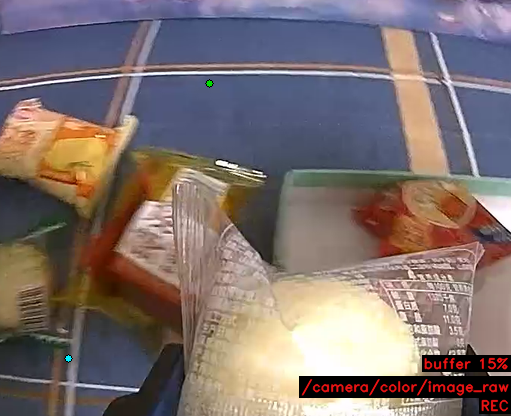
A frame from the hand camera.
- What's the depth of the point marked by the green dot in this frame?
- Approx. 32.6 centimeters
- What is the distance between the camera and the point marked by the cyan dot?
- Approx. 22.4 centimeters
